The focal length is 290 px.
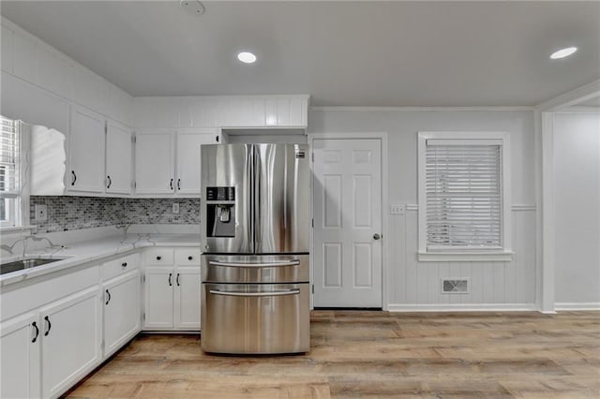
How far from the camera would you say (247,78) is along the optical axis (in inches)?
100

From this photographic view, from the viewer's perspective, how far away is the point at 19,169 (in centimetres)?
202

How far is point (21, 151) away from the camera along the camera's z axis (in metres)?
1.99

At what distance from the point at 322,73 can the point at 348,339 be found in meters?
2.40

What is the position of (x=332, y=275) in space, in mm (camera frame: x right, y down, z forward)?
(381, 901, 3441)

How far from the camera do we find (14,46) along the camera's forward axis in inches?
72.2

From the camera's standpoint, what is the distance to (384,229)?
3.43m

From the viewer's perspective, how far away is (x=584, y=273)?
137 inches

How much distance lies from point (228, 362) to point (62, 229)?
5.94 feet

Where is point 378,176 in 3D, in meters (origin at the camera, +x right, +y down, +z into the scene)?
(0.93, -0.27, 3.46)

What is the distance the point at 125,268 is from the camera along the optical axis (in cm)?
242

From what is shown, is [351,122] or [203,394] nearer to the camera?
[203,394]

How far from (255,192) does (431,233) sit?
2.27 m

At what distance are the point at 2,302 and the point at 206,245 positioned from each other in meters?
1.23

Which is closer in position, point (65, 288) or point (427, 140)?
point (65, 288)

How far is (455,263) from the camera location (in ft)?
11.3

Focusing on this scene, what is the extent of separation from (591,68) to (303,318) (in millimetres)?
3211

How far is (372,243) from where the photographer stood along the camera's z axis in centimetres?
344

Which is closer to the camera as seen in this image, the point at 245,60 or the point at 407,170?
the point at 245,60

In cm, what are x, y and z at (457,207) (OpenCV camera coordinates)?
(188, 9, 347)

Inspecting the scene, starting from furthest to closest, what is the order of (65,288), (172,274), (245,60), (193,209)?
1. (193,209)
2. (172,274)
3. (245,60)
4. (65,288)

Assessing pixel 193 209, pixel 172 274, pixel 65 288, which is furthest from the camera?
pixel 193 209

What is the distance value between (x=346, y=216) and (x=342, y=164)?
623mm
